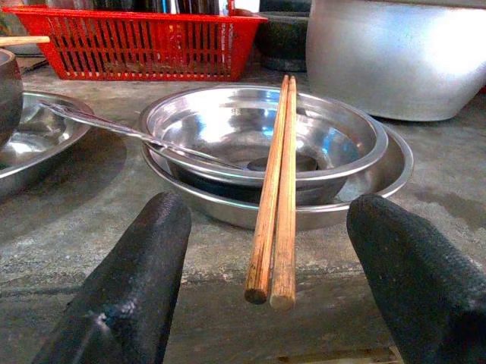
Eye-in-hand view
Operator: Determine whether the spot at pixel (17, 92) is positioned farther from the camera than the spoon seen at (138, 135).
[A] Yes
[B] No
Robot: [A]
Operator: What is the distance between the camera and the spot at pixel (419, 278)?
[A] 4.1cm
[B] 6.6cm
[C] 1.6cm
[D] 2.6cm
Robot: [B]
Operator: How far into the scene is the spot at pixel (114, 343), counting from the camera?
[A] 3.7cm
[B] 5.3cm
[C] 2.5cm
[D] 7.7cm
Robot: [B]
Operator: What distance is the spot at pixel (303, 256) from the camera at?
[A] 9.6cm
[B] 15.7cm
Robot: [B]
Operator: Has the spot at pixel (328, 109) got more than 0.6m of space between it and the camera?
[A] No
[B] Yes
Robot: [A]
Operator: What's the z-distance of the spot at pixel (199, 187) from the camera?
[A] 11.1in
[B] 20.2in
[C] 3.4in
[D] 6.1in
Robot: [D]
